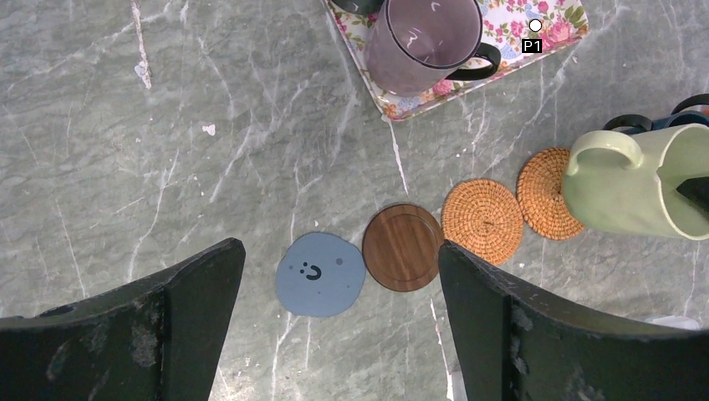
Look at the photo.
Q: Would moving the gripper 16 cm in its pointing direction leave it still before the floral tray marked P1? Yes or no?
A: Yes
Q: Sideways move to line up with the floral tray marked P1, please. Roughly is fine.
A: 22 cm to the right
